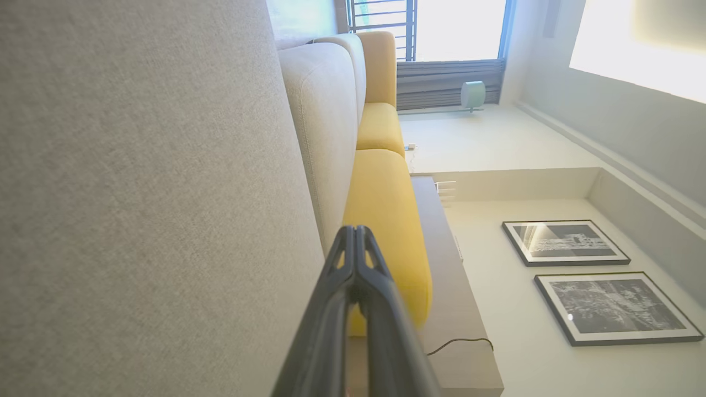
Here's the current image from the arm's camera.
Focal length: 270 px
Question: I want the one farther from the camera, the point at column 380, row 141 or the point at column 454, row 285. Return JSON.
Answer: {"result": "point at column 380, row 141"}

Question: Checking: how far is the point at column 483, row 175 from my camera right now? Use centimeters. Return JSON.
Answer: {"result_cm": 200}

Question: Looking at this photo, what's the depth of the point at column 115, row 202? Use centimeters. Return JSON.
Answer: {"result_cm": 13}

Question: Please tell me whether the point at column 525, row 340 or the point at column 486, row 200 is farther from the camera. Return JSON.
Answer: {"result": "point at column 486, row 200"}

